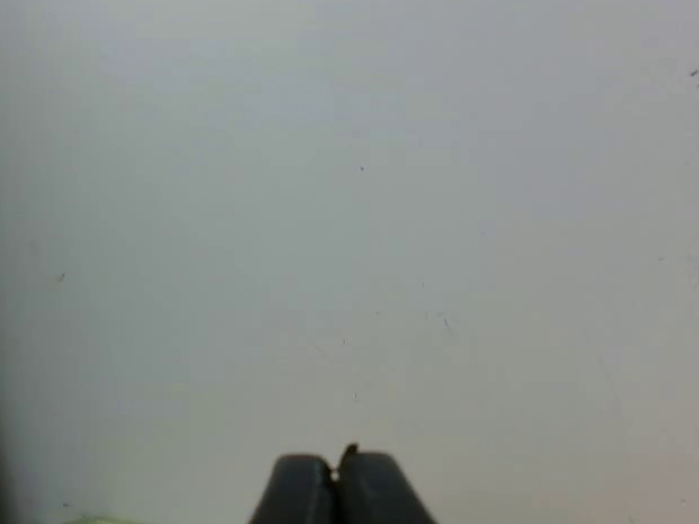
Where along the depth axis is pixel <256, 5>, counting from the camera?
827 mm
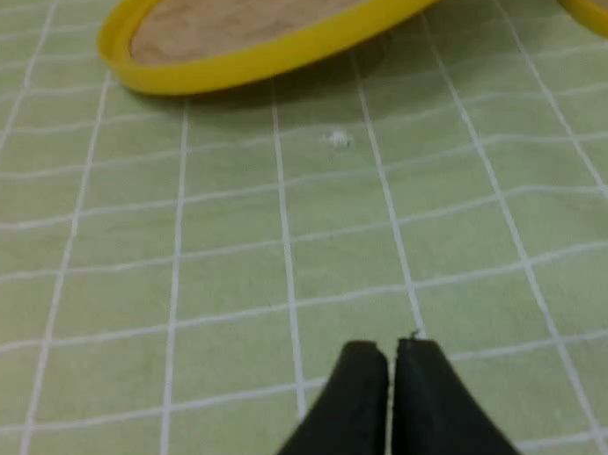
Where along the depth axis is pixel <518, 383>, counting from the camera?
274 mm
